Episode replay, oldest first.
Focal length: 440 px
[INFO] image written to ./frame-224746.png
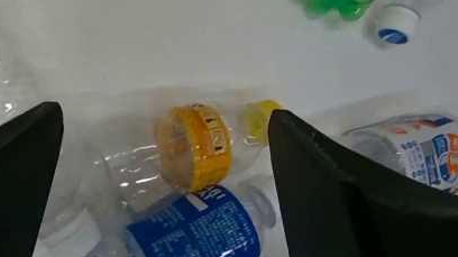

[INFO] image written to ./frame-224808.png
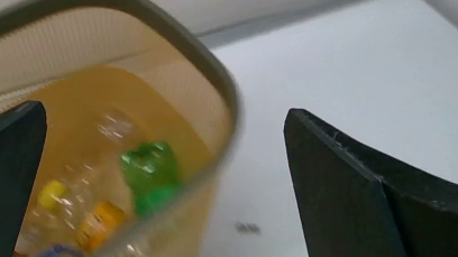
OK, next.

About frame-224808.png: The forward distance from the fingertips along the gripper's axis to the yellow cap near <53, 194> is 134 millimeters.
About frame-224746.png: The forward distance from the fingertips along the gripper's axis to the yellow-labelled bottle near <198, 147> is 51 millimeters.
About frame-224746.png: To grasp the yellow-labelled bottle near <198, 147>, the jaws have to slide right.
